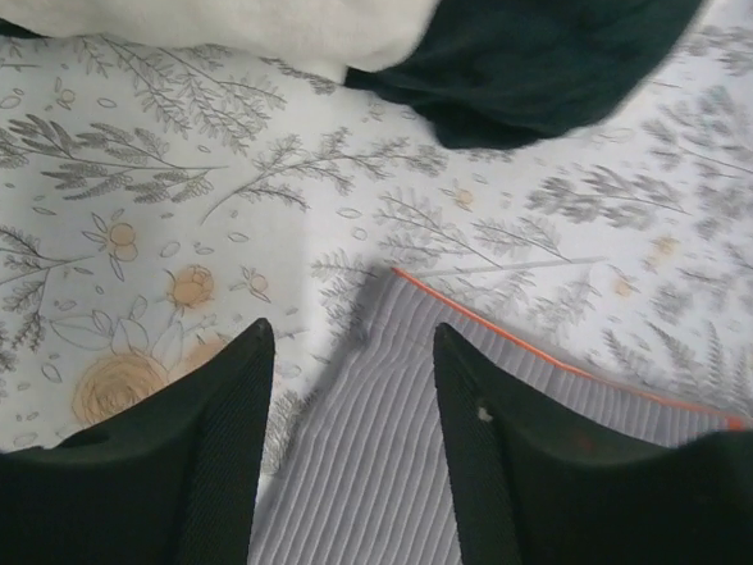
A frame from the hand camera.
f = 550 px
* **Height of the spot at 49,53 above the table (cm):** 0
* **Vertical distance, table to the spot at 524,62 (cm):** 9
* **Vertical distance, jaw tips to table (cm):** 12
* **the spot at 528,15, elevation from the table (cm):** 11
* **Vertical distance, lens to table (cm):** 26
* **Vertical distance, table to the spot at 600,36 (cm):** 10
